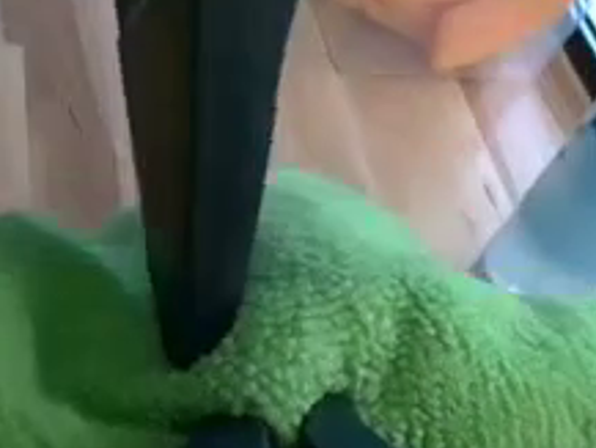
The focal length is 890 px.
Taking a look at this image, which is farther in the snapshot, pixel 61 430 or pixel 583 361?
pixel 583 361

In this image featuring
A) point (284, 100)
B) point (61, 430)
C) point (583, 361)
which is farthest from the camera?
point (284, 100)

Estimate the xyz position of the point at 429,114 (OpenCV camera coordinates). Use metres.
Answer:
(0.077, -0.065, 0.554)

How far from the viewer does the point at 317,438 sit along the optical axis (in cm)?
9.1

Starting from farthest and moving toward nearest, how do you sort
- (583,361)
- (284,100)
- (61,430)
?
(284,100)
(583,361)
(61,430)

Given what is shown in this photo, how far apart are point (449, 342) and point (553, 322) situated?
0.022 meters

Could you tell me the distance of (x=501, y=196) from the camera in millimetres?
525

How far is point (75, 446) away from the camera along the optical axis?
0.101 metres

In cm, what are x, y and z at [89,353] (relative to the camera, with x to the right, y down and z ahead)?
(-2.7, 1.6, 11.0)

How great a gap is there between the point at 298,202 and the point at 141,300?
0.025 m

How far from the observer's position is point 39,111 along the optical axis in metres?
0.458

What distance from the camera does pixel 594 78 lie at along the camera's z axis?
623mm

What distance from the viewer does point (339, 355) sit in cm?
10.8

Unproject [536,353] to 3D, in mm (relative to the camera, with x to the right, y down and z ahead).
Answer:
(31, 17, 122)

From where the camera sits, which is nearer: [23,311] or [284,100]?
[23,311]

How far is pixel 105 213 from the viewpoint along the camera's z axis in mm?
429

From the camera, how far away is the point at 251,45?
0.108m

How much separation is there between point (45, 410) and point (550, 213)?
325mm

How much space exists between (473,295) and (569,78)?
0.536 meters

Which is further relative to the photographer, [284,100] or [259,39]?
[284,100]

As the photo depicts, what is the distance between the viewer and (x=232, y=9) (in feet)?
0.350

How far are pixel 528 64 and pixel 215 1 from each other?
1.710 ft

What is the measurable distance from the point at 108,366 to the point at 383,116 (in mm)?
445
